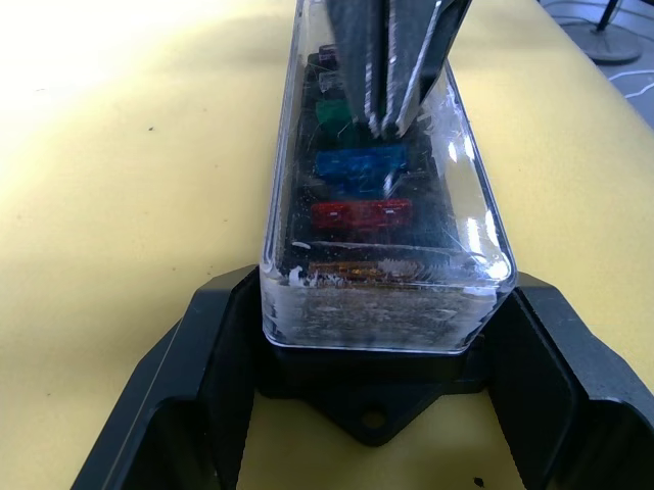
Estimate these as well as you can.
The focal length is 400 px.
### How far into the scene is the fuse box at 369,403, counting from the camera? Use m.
From the viewpoint of this photo, the fuse box at 369,403 is 0.076 meters away.

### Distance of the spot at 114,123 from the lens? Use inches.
From the lens, the spot at 114,123 is about 6.1 inches away.

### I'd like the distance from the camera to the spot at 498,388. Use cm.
The spot at 498,388 lies at roughly 7.4 centimeters from the camera.

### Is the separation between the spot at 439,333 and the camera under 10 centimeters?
yep

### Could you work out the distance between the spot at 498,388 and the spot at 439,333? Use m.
Going straight from the spot at 498,388 to the spot at 439,333 covers 0.018 meters.

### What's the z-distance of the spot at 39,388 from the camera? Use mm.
Looking through the camera, the spot at 39,388 is about 87 millimeters away.

